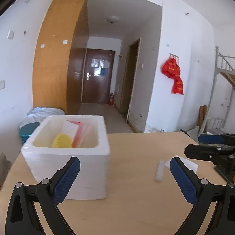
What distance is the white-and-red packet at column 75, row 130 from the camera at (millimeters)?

269 mm.

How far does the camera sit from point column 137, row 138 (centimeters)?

55.2 cm.

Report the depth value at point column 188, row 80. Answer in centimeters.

167.8 cm.

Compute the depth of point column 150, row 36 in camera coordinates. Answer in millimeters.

1599 mm.

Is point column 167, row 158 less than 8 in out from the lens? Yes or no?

No.

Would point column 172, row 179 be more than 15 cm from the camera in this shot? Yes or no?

Yes.

